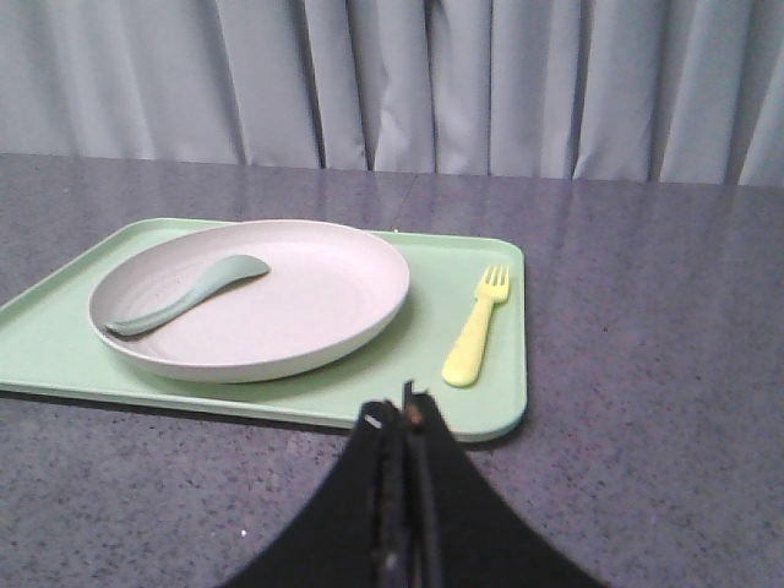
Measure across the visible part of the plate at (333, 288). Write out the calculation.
True size ~ 21.7 cm
Opposite edges: (88, 316), (408, 287)
Size in the image = sqrt((408 - 88)**2 + (316 - 287)**2) = 321 px
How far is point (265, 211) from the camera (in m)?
0.665
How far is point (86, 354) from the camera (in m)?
0.414
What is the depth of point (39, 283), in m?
0.486
